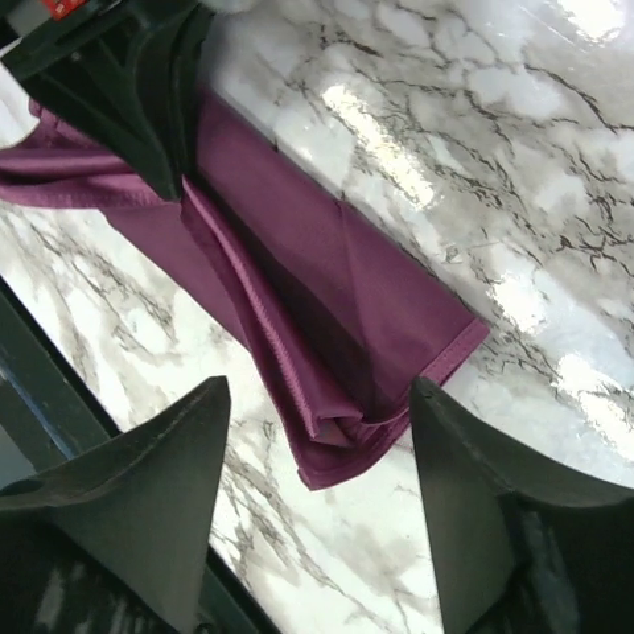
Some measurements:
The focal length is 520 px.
Q: Could you tell me how far to the left or right the cloth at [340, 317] is from the fingers in cm?
A: 0.7 cm to the right
Q: How far does the TCP still need to travel forward to reach the level of the cloth?
[1] 13.9 cm
[2] 7.2 cm
A: 2
